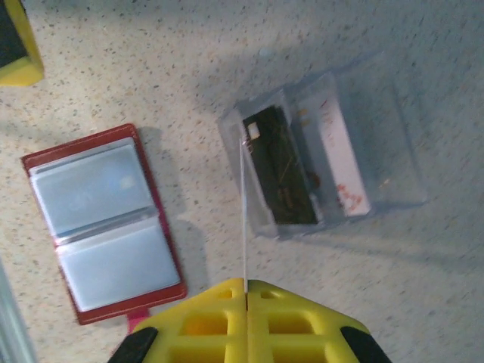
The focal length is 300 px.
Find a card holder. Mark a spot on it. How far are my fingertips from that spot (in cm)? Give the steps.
Where the fingertips would meet: at (247, 294), depth ~ 9.3 cm
Card holder: at (93, 183), depth ~ 25.0 cm
Ahead = object depth - fingertip depth = 25.0 - 9.3 = 15.7 cm
Right of the fingertips ~ -12.8 cm
Down from the fingertips ~ -3.6 cm
Straight-line distance = sqrt(ahead**2 + right**2 + down**2) = sqrt(15.7**2 + (-12.8)**2 + (-3.6)**2) = 20.6 cm
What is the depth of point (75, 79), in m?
0.25
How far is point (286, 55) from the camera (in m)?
0.24
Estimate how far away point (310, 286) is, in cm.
26.0
